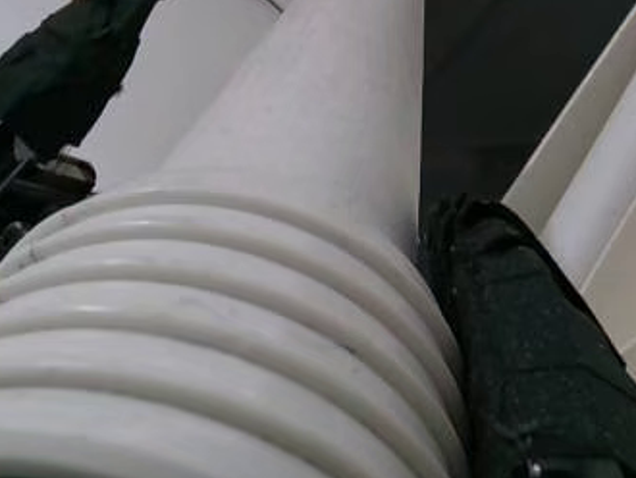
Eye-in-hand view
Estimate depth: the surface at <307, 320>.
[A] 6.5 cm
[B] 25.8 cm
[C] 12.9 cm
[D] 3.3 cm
A

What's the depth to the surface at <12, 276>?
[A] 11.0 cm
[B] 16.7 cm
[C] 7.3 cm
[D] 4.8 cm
C

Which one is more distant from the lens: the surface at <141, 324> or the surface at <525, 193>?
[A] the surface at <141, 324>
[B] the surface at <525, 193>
B

